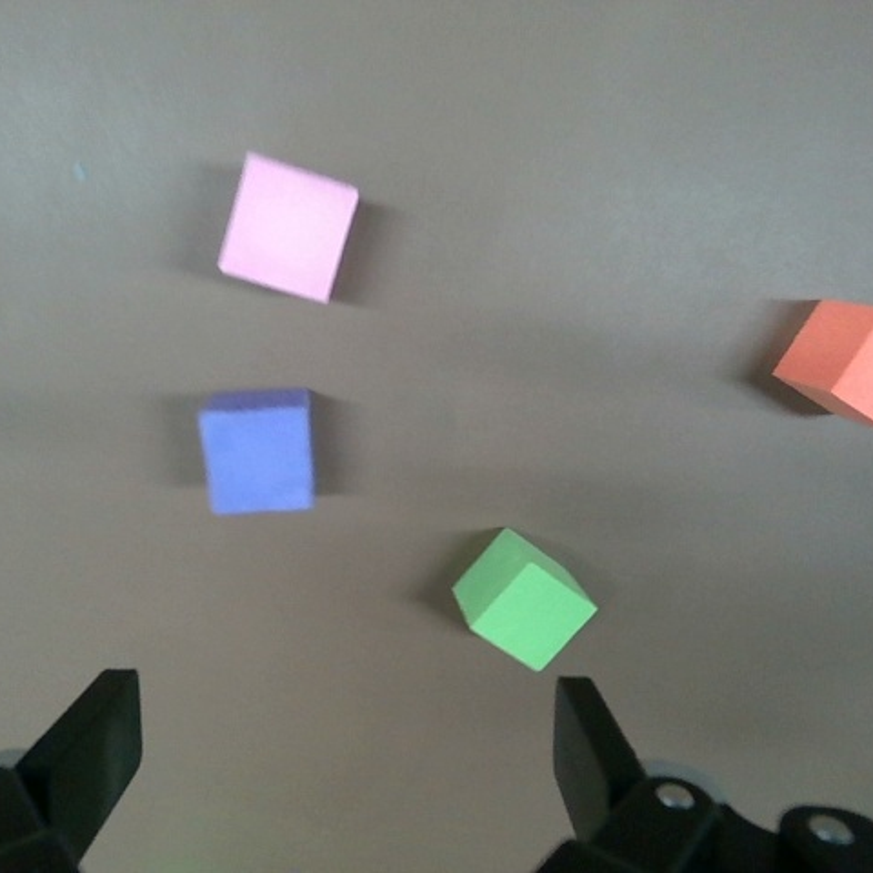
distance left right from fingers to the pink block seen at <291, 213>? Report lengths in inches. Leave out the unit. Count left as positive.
+1.7
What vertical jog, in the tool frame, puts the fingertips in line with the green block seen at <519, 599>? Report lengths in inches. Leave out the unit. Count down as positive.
+2.4
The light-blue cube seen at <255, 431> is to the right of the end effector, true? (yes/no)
No.
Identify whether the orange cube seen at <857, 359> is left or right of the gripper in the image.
right
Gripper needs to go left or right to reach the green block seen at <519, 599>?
right
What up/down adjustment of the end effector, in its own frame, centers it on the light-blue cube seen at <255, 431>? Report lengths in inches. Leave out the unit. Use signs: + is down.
-1.9
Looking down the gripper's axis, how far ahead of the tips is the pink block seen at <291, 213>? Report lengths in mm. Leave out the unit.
227
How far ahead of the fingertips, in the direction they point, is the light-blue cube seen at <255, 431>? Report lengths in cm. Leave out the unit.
24.3
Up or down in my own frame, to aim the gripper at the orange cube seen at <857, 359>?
up
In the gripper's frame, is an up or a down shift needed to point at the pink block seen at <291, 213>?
up
